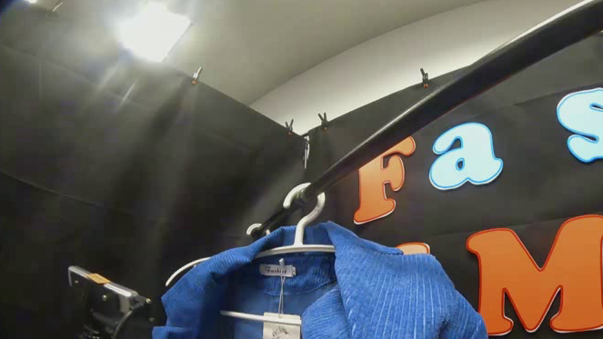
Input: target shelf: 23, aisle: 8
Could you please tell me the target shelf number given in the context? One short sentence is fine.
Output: The target shelf is 23.
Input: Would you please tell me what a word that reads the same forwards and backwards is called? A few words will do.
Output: A palindrome
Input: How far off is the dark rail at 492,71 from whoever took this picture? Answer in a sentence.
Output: In this image, the depth of the dark rail at 492,71 is roughly 124 millimeters.
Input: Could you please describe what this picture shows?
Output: A blue ribbed garment hangs on a white hanger from a black rail, in front of dark backdrops decorated with large orange and light blue letters.
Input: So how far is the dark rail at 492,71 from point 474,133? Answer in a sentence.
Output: Measured in 3D, the distance from the dark rail at 492,71 to point 474,133 is 763 millimeters.
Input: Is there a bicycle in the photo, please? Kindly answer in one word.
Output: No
